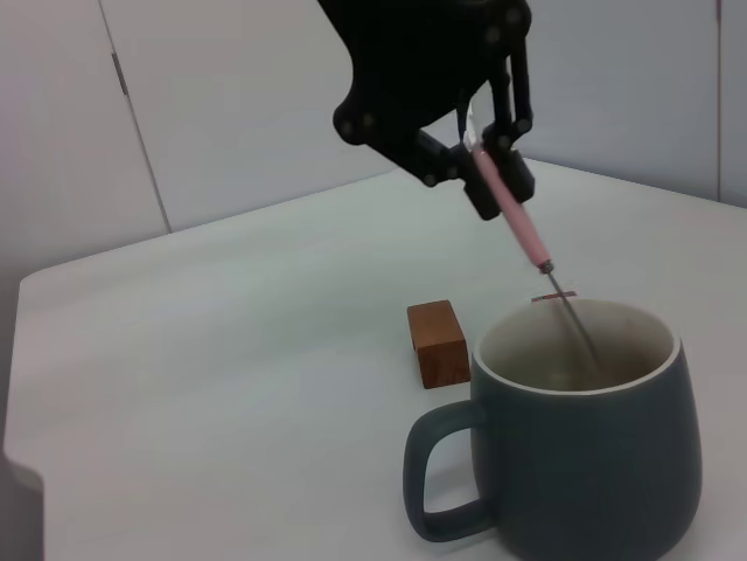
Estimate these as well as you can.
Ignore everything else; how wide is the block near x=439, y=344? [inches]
1.2 inches
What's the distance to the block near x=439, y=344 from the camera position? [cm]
41.5 centimeters
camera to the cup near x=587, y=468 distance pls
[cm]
26.1 centimeters
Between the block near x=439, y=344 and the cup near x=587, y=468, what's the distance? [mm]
163 millimeters
